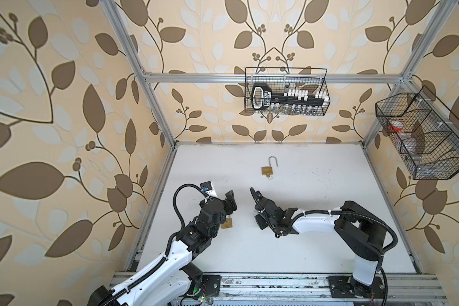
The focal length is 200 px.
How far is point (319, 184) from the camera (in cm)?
104.7
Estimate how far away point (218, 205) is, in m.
0.610
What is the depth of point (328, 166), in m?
1.114
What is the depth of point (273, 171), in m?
1.102
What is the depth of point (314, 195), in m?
1.000
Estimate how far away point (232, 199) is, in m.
0.732
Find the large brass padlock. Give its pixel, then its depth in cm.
(266, 169), 108.4 cm
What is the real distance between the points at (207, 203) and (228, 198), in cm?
13.2
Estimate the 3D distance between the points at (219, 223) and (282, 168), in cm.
54.5
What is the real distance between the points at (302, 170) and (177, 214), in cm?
67.8
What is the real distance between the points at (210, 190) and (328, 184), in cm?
64.0
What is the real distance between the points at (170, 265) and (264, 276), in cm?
41.2
